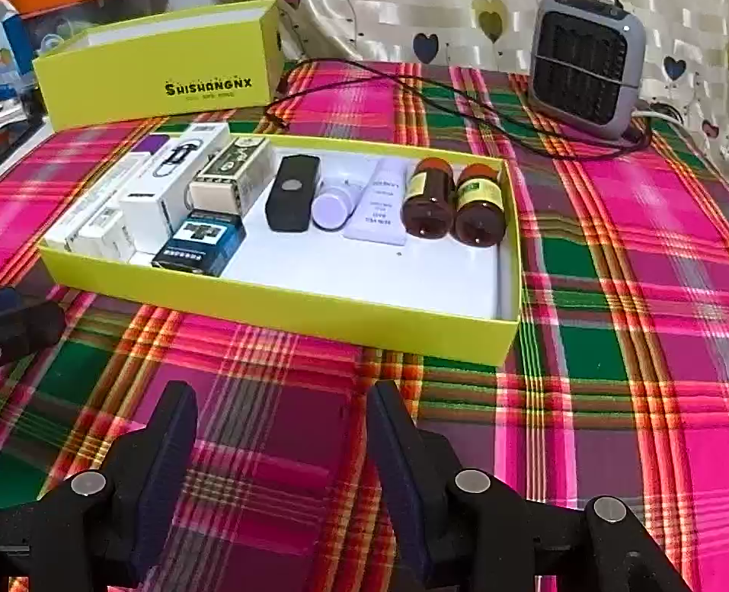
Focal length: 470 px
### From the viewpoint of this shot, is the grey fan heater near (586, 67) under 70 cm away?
yes

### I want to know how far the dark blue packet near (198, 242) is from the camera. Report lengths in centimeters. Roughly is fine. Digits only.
26

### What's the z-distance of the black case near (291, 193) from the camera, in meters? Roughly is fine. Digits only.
0.29

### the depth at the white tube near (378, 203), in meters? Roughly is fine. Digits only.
0.30

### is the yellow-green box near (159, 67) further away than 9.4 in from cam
yes

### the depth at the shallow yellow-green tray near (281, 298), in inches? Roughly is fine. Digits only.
9

